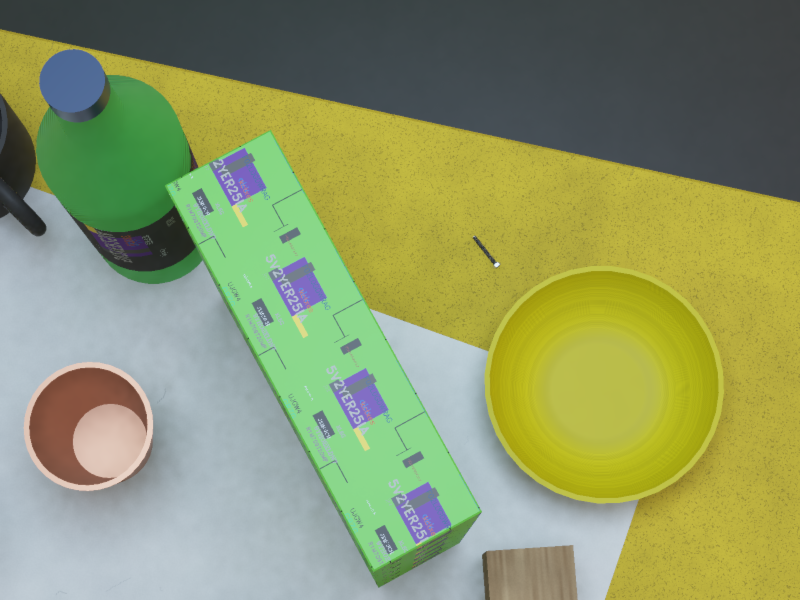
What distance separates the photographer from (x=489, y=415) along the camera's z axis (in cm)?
109.3

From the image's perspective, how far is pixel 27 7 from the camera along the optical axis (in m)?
2.147

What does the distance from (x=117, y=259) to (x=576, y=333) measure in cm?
27.9

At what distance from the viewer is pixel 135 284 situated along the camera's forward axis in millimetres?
1144

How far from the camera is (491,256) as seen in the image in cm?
114.6

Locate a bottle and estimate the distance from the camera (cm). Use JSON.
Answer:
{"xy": [116, 166], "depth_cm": 92.9}

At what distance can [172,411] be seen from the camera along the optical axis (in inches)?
44.51

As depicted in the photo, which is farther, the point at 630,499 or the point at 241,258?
the point at 630,499

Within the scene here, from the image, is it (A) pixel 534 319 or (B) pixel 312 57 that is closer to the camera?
(A) pixel 534 319

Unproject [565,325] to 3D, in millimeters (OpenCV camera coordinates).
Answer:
(100, 15, 1133)

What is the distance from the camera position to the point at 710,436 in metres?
1.091

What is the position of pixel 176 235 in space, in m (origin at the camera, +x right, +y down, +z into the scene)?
(-0.125, -0.036, 1.050)

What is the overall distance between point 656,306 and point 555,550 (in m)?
0.163

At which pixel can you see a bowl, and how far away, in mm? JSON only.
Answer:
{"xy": [604, 384], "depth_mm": 1130}

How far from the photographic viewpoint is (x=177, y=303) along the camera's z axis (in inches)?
44.97

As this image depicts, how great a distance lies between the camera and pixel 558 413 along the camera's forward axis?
112.7 centimetres

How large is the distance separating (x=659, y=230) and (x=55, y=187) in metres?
0.388

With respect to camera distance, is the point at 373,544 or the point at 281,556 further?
the point at 281,556

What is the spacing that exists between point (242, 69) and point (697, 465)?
1.130m
